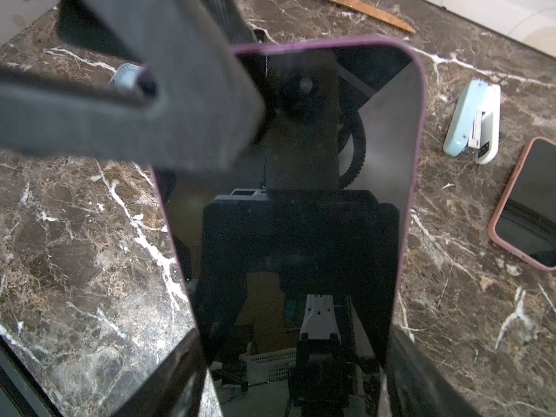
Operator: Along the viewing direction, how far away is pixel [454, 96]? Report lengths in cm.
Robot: 31.0
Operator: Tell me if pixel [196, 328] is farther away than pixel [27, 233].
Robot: no
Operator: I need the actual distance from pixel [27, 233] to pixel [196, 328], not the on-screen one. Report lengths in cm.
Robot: 36.0
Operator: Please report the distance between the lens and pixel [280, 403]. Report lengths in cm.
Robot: 10.0
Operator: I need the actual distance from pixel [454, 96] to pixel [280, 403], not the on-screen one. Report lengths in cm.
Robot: 39.7
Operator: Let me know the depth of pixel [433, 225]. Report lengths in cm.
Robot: 26.3
